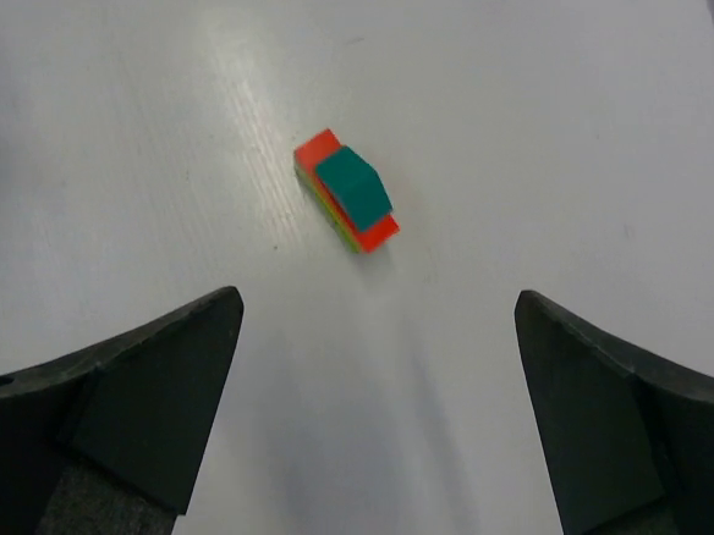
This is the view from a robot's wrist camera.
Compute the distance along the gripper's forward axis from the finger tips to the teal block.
12.0 cm.

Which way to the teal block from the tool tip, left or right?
Left, I think.

